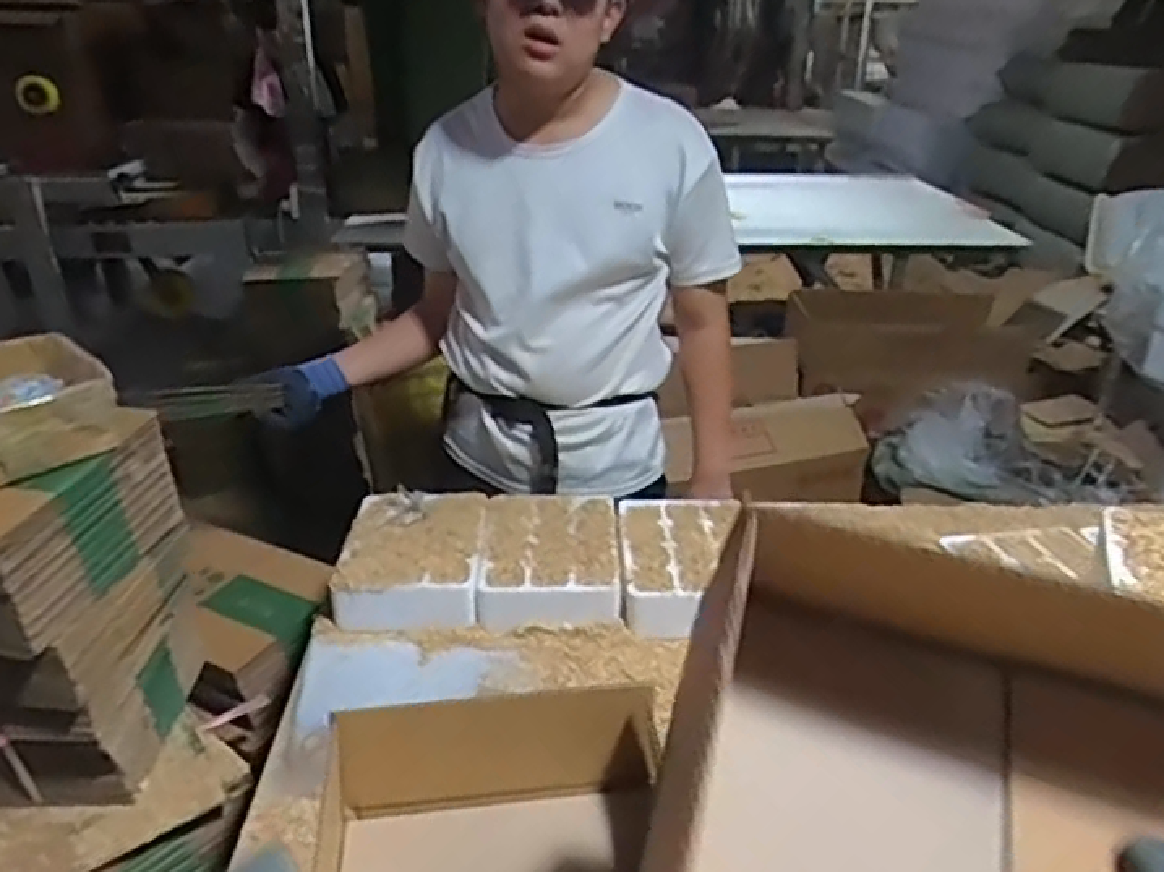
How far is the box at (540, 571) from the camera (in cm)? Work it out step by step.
Opposite edges: (478, 566), (620, 566)
Physical size ≈ 19.6 cm
Apparent size = 620 − 478 = 142 px
Focal length ≈ 910 px
Depth = focal length × physical size ÷ apparent size = 910 × 19.6 ÷ 142 = 125.6 cm
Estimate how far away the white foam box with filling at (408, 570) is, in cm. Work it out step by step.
Opposite edges: (335, 566), (478, 566)
Physical size ≈ 19.5 cm
Apparent size = 478 − 335 = 143 px
Depth = focal length × physical size ÷ apparent size = 910 × 19.5 ÷ 143 = 124.1 cm
